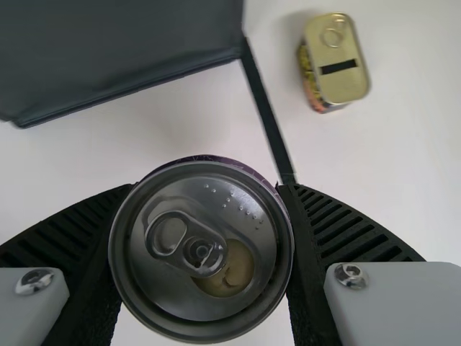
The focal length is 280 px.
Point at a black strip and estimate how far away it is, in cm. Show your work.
Location: (335, 68)
Edge pixels: (321, 71), (355, 62)
Apparent size = √((355 - 321)² + (71 - 62)²) = 35 px
Actual size ≈ 3.9 cm
Depth = focal length · actual size / apparent size = 280 · 3.9 / 35 = 31.2 cm
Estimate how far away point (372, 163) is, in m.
0.345
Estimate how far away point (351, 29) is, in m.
0.308
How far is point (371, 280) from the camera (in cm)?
6.2
